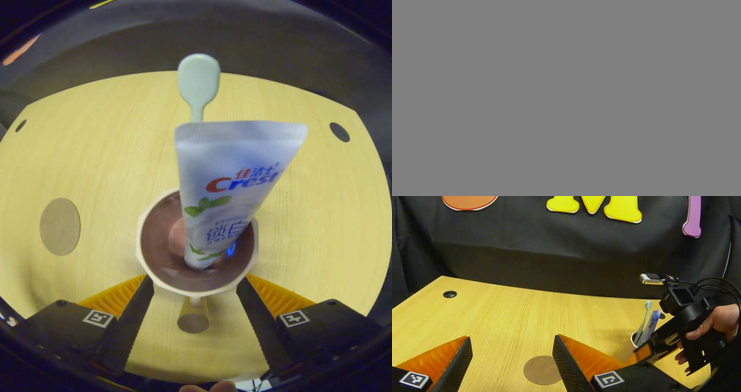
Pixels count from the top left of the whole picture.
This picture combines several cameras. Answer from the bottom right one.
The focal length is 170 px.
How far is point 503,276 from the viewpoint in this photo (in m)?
0.60

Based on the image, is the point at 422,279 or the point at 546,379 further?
the point at 422,279

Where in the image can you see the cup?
(634, 340)

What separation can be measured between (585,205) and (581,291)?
1.188 ft

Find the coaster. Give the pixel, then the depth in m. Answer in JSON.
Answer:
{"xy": [542, 370], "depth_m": 0.311}

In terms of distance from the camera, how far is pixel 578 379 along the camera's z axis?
9.1 cm

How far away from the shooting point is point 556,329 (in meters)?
0.44

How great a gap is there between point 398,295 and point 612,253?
1.00m

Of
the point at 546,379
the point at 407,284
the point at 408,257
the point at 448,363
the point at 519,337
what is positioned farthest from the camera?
the point at 407,284

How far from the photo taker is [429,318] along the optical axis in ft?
1.10

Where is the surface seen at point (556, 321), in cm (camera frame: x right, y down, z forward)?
(-2.8, 8.9, 47.7)

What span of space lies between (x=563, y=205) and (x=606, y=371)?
54.9 centimetres

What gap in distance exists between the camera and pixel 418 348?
0.24 meters

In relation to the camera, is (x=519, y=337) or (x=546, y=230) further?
(x=546, y=230)

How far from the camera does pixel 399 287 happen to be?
50.2 centimetres

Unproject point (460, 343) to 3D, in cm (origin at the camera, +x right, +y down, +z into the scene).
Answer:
(-8.3, 5.1, 11.4)

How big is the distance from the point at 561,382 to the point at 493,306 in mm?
325

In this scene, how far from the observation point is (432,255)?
51.5cm

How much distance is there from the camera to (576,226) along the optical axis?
1.731ft
